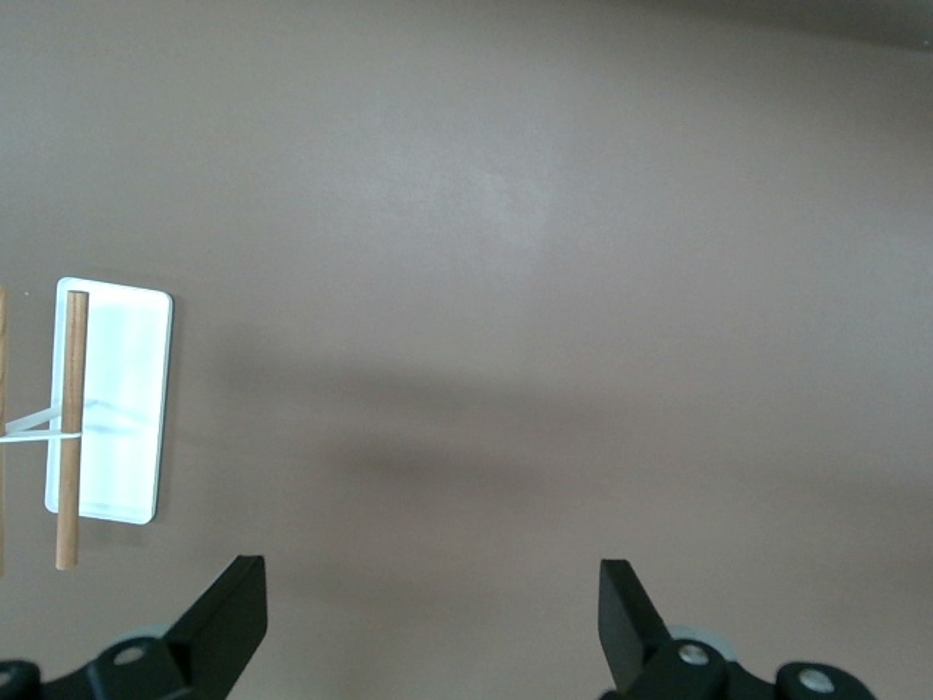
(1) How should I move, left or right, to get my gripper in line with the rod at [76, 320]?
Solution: left
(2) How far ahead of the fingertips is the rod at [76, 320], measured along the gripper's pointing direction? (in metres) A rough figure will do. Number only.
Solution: 0.29
